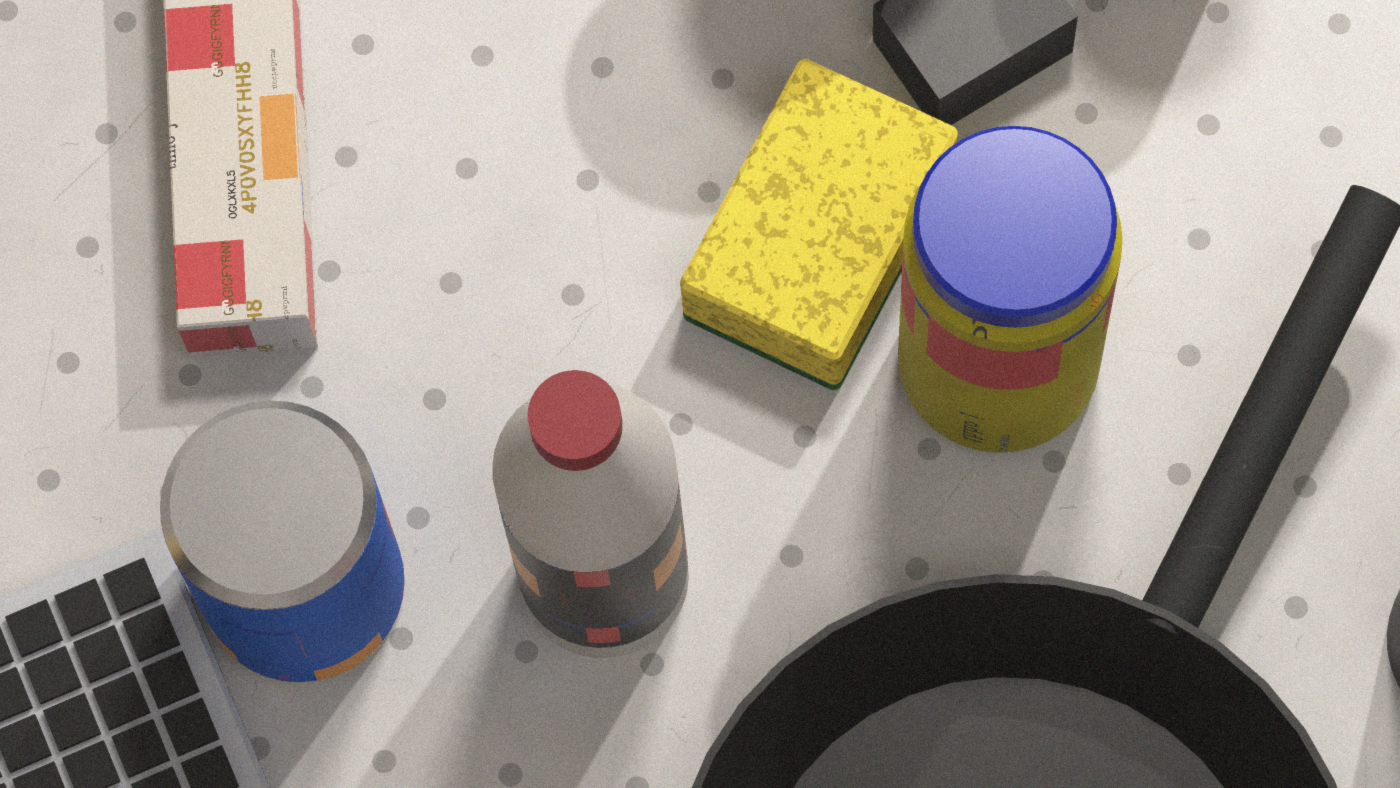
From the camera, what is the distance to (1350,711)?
1.539 m

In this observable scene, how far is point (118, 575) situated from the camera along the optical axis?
155.0 cm

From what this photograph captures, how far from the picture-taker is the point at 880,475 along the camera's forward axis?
5.154 feet

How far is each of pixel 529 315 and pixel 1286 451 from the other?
285 mm

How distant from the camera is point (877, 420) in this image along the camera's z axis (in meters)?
1.577

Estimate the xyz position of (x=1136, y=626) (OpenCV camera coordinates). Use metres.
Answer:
(0.154, 0.082, 1.512)

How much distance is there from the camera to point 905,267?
1464mm

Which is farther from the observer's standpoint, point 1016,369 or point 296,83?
point 296,83

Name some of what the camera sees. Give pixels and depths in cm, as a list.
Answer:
- sponge (814, 225): 156.0 cm
- bottle (593, 515): 141.0 cm

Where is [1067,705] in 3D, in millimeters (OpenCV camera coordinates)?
(132, 111, 1538)

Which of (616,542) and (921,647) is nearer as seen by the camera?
(616,542)

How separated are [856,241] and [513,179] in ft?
0.458

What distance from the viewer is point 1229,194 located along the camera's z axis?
1.601 m

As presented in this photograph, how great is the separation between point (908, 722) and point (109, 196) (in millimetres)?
361

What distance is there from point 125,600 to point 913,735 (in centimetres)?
28.7

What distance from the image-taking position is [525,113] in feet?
5.311

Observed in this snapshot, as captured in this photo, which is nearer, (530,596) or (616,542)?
(616,542)

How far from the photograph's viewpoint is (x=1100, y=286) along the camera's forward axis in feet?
4.754
